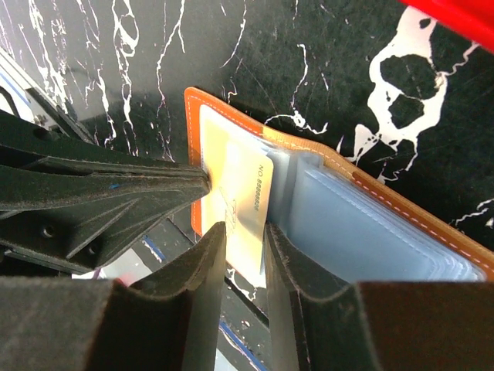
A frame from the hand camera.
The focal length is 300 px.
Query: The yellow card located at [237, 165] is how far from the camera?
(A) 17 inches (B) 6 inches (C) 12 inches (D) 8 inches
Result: (B) 6 inches
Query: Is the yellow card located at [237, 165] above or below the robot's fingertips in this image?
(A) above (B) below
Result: (A) above
